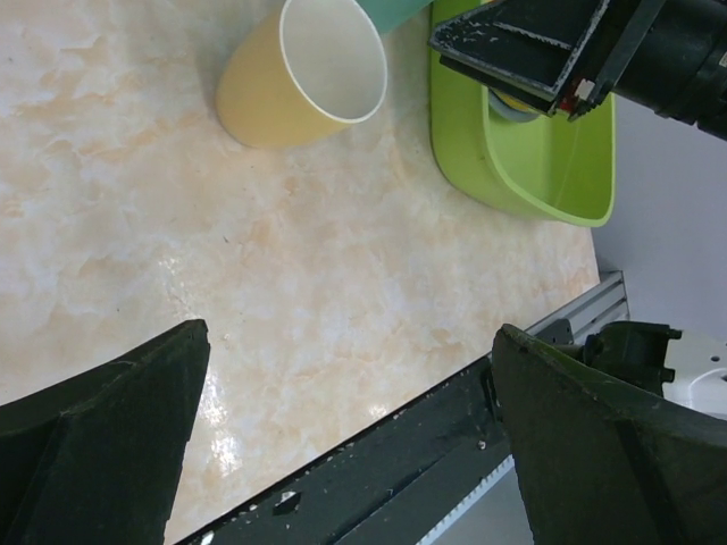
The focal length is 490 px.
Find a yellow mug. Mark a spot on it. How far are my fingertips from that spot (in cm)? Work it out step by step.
Where the fingertips would meet: at (345, 336), depth ≈ 14.9 cm
Yellow mug: at (302, 42), depth ≈ 32.3 cm
Ahead = object depth - fingertip depth = 32.3 - 14.9 = 17.4 cm
Right of the fingertips ≈ -2.8 cm
Down from the fingertips ≈ -17.1 cm
Total distance = √(ahead² + right² + down²) = √(17.4² + (-2.8)² + (-17.1)²) = 24.6 cm
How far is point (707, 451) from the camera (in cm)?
6.0
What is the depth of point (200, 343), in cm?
14.3
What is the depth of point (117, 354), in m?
0.29
